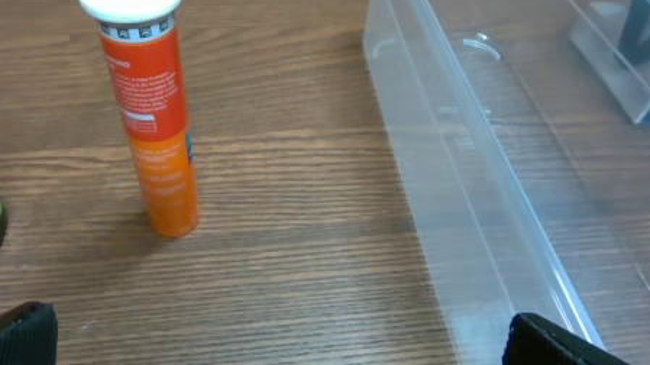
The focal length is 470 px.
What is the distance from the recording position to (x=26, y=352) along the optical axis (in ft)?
0.265

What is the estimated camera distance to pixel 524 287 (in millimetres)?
163

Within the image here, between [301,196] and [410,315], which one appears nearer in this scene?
[410,315]

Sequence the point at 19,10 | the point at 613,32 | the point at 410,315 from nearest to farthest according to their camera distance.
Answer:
the point at 410,315, the point at 613,32, the point at 19,10

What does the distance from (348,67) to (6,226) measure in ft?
0.808

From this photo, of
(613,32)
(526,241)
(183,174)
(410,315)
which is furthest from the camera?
(613,32)

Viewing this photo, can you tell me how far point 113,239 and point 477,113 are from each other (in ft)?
0.609

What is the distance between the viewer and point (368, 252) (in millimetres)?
255

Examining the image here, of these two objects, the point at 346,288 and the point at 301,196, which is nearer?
the point at 346,288

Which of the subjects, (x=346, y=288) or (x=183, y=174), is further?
(x=346, y=288)

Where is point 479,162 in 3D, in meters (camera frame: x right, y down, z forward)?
(0.058, -0.008, 0.184)

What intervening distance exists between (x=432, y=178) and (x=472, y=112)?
6.2 centimetres

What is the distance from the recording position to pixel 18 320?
78 millimetres

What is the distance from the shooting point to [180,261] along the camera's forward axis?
237 mm

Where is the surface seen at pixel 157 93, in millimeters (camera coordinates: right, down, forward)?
(-61, -33, 166)

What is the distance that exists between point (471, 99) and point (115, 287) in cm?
18.3

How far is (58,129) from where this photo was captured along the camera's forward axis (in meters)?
0.280

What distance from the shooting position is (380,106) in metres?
0.328

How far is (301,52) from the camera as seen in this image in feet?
1.177

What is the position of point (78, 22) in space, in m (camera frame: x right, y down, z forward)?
(-0.196, -0.127, 0.352)

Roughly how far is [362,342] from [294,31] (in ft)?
0.827

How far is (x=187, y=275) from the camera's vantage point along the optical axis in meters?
0.232

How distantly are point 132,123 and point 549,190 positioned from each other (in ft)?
0.803
